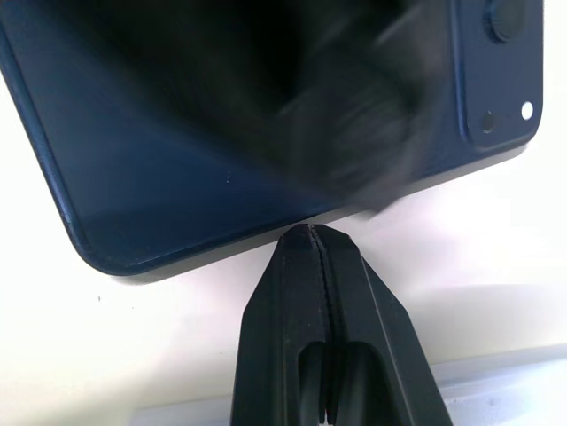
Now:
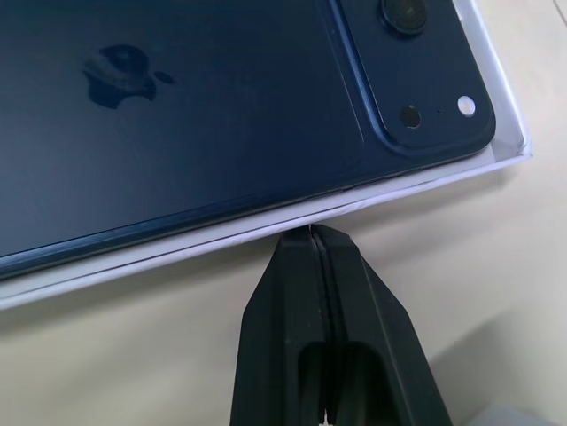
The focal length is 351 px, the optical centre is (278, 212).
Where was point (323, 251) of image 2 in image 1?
on the gripper
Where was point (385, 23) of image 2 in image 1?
moved
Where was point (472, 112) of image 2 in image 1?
moved
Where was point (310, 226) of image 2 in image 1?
on the gripper
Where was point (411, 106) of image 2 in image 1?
moved
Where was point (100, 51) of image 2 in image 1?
out of view
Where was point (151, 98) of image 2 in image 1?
out of view
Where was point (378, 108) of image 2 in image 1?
moved
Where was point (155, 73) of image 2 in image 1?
out of view
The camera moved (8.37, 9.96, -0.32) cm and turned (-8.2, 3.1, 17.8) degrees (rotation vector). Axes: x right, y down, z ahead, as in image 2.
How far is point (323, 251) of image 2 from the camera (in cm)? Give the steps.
Same point in image 1: it moves with the camera, so can't triangulate
Depth by eye ≈ 7.6 cm
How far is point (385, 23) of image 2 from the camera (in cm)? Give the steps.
Same point in image 1: it moved, so can't triangulate
Depth by eye ≈ 10.7 cm
